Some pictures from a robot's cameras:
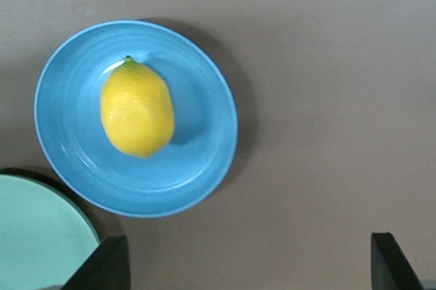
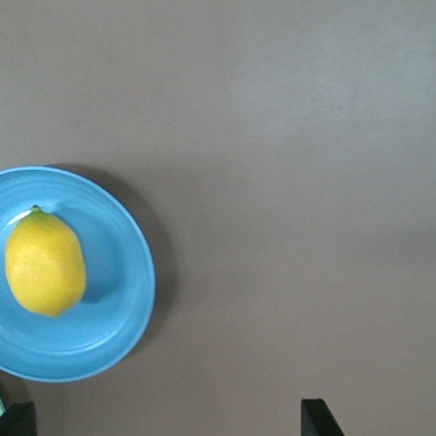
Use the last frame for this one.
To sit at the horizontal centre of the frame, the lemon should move right.
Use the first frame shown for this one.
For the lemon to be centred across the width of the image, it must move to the right.
